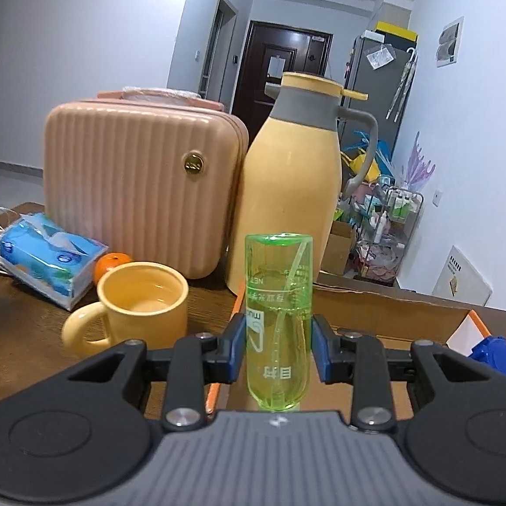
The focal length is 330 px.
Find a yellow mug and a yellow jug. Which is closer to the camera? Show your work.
Yellow mug: pixel (141, 301), depth ≈ 35.3 cm
Yellow jug: pixel (289, 187), depth ≈ 39.5 cm
Depths: 35.3 < 39.5
Closer to the camera: yellow mug
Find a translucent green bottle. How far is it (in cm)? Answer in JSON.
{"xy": [277, 260], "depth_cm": 13.9}
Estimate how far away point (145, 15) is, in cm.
204.6
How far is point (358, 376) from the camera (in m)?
0.080
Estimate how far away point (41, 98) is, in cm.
235.4
